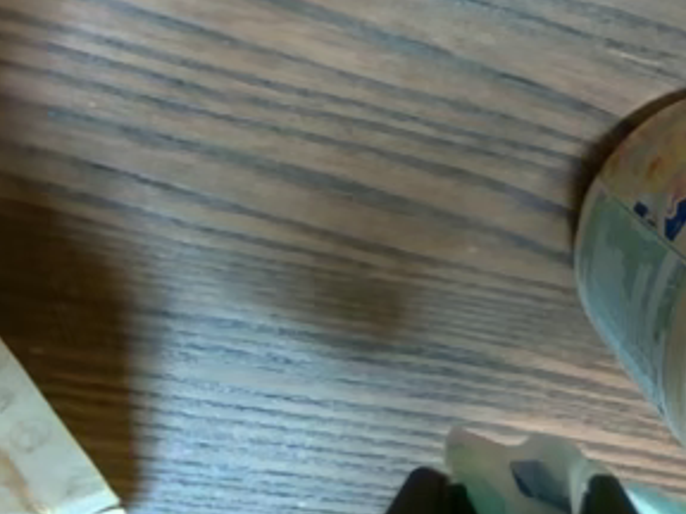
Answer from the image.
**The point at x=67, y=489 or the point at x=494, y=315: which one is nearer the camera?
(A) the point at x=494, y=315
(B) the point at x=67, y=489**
B

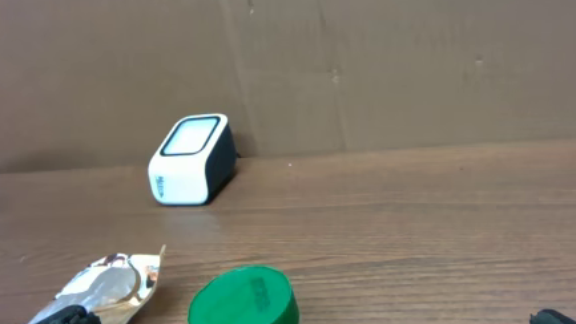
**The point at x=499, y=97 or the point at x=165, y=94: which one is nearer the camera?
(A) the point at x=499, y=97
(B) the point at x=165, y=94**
A

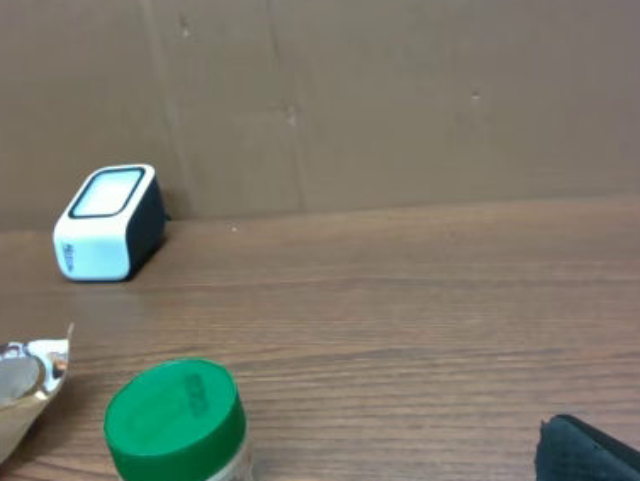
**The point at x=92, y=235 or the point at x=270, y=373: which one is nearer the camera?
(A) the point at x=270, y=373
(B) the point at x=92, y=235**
A

